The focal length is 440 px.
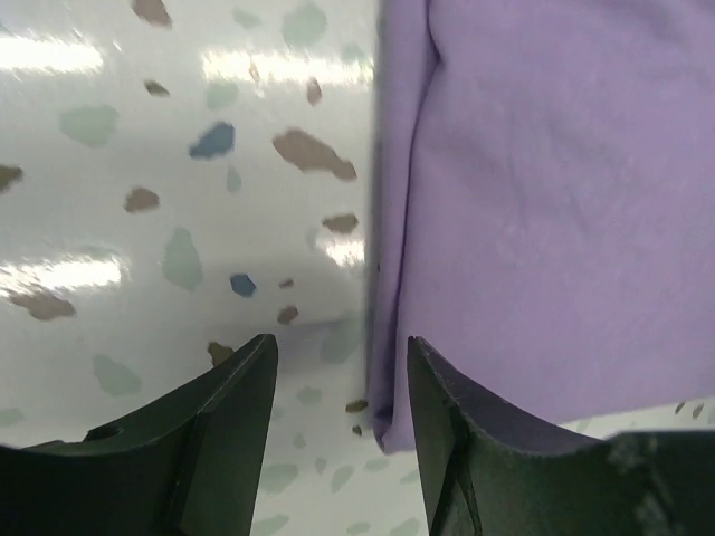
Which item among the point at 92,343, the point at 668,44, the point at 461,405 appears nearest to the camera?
the point at 461,405

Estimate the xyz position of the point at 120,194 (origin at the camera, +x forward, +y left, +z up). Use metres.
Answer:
(0.134, 0.076, 0.024)

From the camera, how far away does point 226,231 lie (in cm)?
14.8

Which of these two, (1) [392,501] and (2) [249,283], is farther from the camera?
(1) [392,501]

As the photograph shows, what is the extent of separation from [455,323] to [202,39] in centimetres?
14.3

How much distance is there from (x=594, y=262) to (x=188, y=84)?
7.61 inches

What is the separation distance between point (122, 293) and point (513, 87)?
0.162 meters

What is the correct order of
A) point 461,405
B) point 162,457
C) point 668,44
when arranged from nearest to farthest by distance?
point 162,457, point 461,405, point 668,44

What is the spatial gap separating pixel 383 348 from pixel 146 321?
0.289 feet

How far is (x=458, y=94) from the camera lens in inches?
6.42

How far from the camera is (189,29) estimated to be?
0.128 m

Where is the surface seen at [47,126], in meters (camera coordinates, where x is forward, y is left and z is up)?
(0.122, 0.090, 0.041)

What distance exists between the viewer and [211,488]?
0.269ft

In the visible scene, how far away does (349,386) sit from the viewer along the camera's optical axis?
18.3 cm

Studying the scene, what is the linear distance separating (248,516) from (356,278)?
0.292 ft

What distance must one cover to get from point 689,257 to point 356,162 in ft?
0.662

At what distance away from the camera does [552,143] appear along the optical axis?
185 mm

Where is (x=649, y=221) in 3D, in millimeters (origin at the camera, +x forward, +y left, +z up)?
(219, -144, 25)

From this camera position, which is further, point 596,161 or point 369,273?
point 596,161

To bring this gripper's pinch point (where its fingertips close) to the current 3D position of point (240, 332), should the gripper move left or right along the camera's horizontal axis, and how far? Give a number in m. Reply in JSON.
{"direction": "left", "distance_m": 0.037}

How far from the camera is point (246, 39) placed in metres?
0.134

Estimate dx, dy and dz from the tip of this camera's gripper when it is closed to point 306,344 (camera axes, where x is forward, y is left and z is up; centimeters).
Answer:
(2.2, 1.5, -0.4)

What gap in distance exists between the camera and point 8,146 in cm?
12.1

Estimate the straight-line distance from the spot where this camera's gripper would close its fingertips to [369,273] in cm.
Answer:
3.5

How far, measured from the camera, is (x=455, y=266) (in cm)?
18.4

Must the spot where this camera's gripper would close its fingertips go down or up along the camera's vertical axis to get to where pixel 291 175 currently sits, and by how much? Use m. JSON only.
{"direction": "up", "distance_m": 0.057}

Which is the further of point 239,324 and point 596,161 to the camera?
point 596,161
